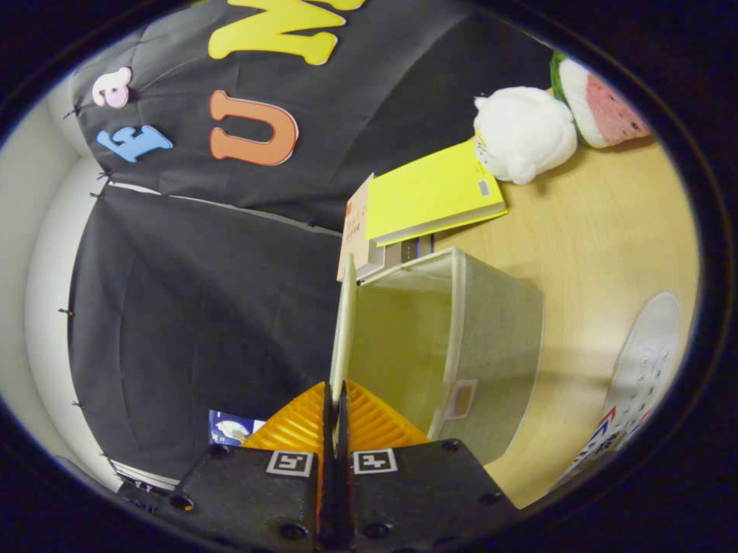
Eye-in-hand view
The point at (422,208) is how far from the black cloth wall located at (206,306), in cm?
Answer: ~84.4 cm
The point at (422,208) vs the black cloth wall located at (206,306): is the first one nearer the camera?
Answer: Yes.
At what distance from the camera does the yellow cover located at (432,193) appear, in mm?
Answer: Maybe 404 mm.
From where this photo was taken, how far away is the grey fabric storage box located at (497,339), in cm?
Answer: Roughly 18.2 cm from the viewpoint.
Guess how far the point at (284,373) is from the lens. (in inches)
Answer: Roughly 34.5 in from the viewpoint.
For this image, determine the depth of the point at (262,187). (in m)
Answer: It's about 0.774 m away.
